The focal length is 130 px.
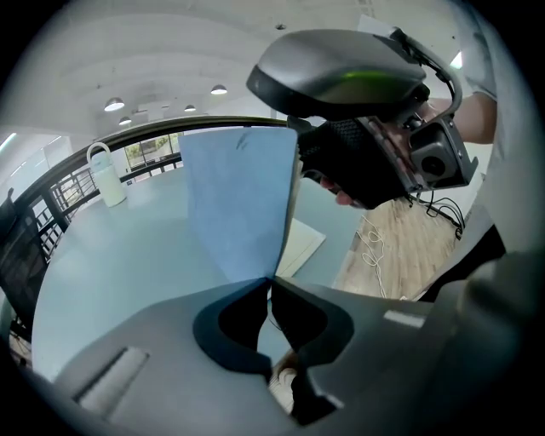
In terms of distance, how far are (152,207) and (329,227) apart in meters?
0.42

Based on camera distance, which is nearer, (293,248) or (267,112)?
(293,248)

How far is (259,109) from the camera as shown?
12.340ft

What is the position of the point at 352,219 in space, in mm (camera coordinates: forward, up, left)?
(235, -9, -171)

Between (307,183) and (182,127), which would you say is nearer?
(307,183)

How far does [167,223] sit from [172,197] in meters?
0.13

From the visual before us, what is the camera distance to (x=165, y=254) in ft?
0.53

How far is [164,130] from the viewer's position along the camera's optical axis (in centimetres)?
51.5

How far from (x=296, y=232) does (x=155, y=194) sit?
0.44 metres

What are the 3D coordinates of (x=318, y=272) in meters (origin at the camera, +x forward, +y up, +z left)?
(0.145, -0.072, -0.061)

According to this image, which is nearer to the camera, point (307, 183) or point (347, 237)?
point (347, 237)

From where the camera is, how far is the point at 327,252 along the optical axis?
169 millimetres

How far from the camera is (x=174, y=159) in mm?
648

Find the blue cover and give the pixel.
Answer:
(239,196)

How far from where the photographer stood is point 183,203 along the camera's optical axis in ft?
0.93

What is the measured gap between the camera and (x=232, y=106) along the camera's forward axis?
404.1 cm

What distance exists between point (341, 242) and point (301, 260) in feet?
0.25

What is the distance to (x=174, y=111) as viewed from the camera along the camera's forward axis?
3.71 m
